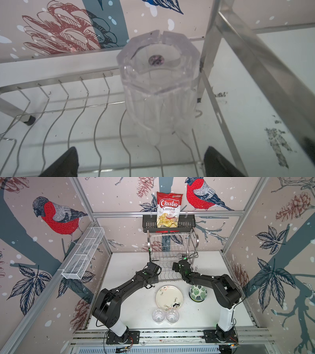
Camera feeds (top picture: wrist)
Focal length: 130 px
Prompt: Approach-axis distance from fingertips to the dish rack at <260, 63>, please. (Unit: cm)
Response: Around 1.4 cm forward.

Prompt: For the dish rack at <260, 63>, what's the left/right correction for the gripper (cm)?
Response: For the dish rack at <260, 63>: 7.4 cm right.

